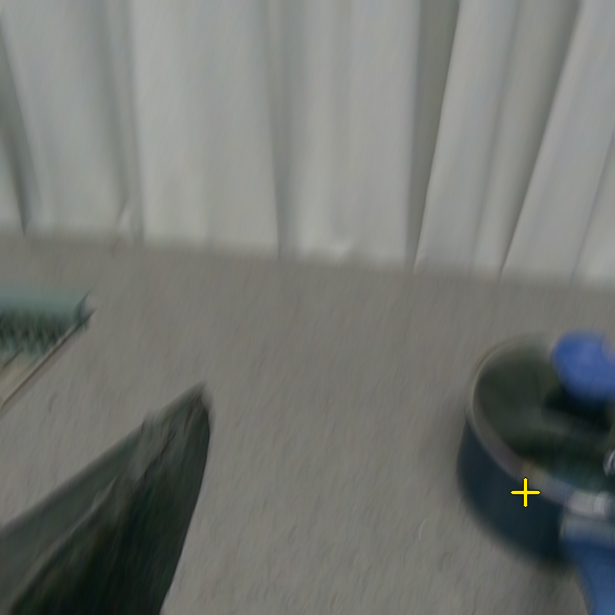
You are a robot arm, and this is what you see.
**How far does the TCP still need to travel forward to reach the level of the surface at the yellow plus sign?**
Estimated 0.156 meters.

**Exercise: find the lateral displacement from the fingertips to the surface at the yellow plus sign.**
Close to 0.093 meters to the right.

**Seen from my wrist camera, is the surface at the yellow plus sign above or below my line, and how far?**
Nudge it 0.205 meters down.

